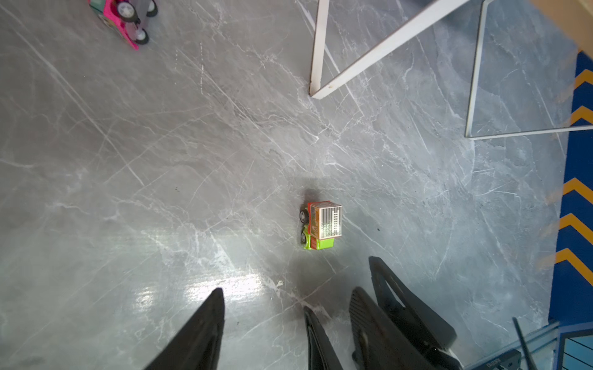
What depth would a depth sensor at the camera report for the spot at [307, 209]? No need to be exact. about 0.22 meters
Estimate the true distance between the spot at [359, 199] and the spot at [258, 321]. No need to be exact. about 0.17 meters
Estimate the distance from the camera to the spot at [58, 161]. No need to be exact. about 0.15 meters
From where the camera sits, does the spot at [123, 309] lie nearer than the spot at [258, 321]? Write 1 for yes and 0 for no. 1
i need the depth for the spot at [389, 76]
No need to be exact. about 0.26 meters
